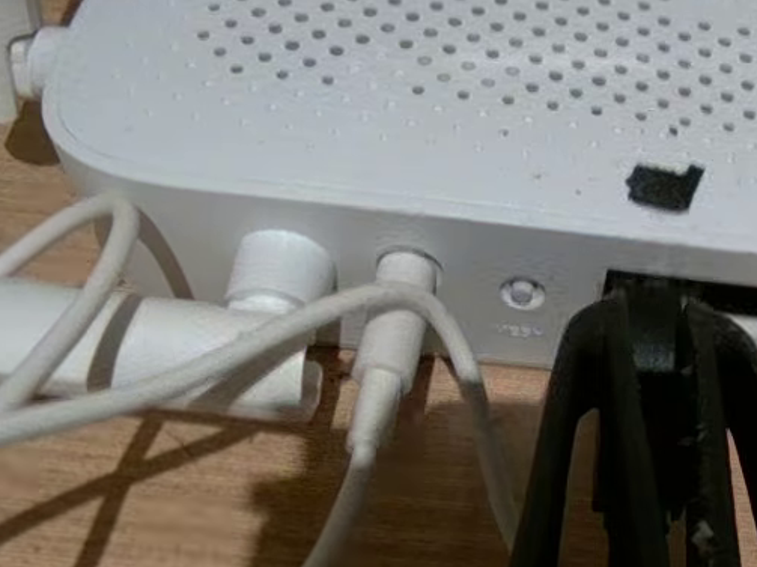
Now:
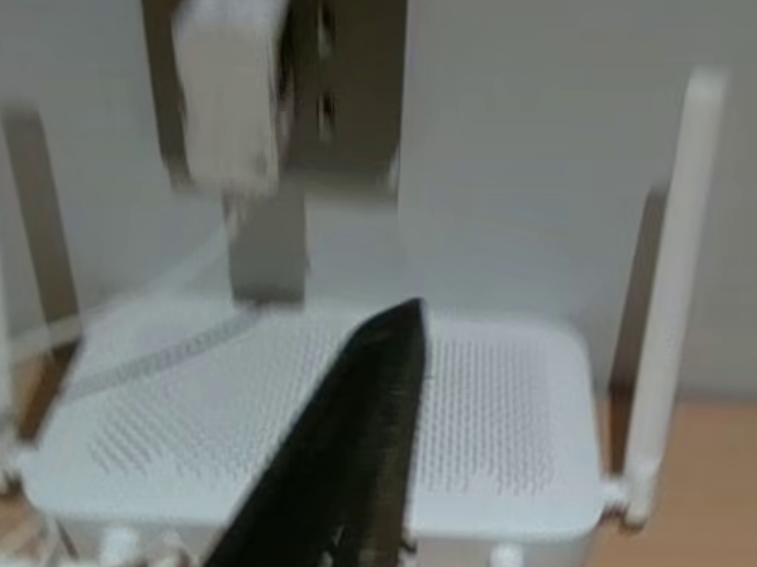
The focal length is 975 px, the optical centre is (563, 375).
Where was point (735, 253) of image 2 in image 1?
out of view
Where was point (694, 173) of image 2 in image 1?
out of view
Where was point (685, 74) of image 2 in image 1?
out of view
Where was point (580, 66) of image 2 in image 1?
out of view
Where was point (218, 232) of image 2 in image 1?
out of view
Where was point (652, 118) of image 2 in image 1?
out of view
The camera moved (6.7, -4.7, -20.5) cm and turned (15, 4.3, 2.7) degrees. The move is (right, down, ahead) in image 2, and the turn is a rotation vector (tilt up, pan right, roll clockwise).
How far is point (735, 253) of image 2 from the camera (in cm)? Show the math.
Match in image 1: out of view, so can't triangulate
Estimated depth ≈ 41.7 cm
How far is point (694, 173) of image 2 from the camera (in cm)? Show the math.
Match in image 1: out of view, so can't triangulate
Estimated depth ≈ 33.6 cm
